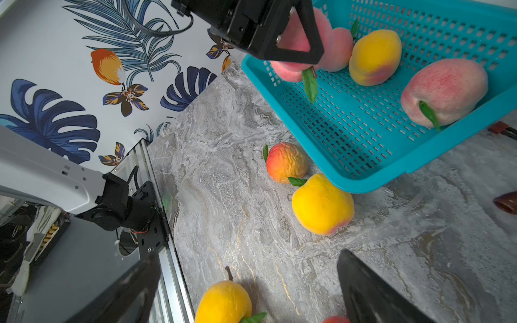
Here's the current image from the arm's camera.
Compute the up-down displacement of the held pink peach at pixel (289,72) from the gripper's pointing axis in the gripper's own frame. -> 3.0 in up.
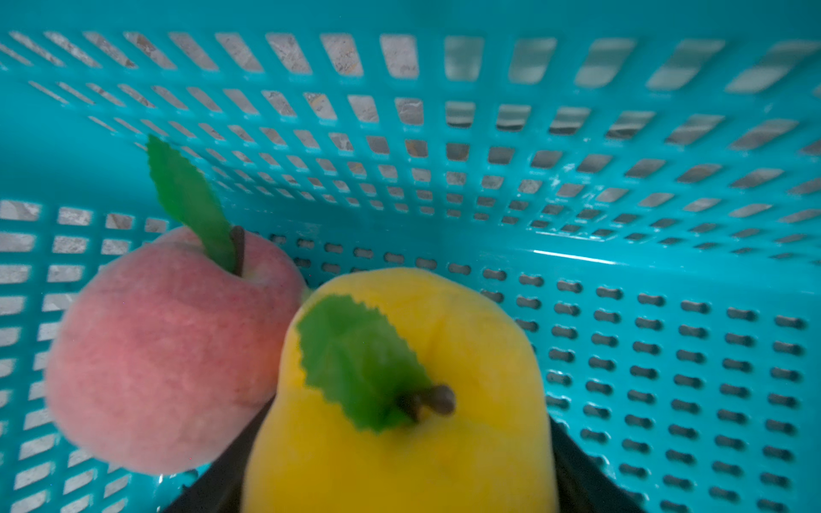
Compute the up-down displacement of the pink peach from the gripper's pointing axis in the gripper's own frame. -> 1.2 in up.
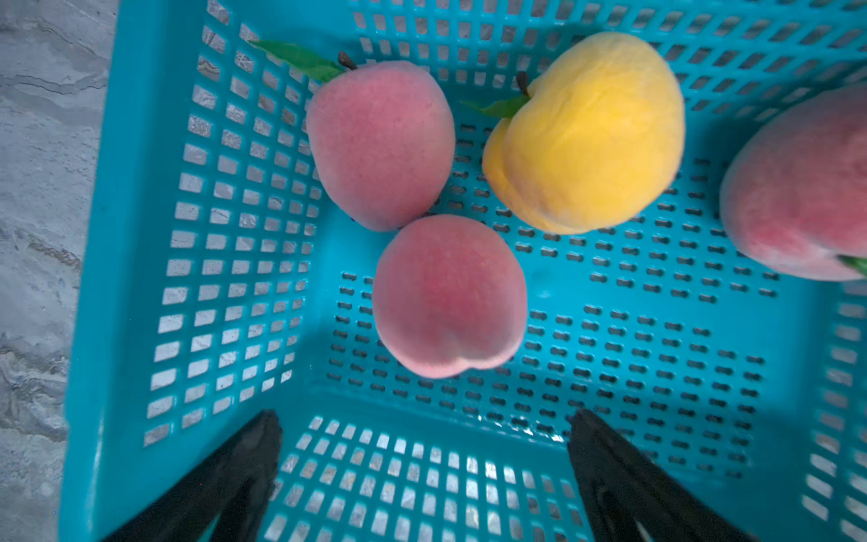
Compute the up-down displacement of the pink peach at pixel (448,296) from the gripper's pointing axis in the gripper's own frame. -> 0.9 in up.
